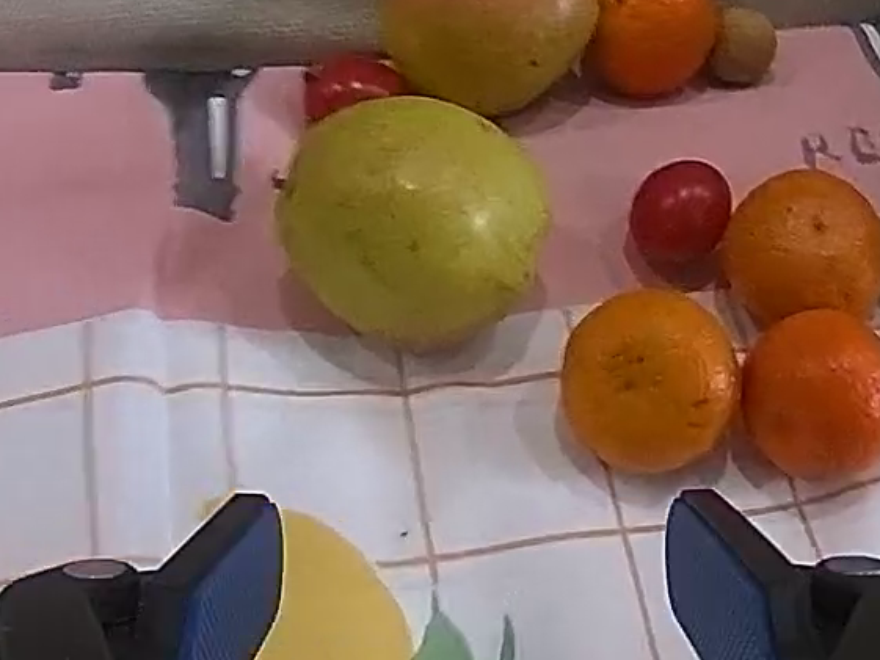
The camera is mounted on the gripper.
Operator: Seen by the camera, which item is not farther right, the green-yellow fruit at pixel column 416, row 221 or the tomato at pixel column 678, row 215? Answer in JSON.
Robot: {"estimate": "the green-yellow fruit"}
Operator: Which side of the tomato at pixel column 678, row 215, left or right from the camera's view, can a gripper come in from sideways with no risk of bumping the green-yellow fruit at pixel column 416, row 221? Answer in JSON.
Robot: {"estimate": "right"}
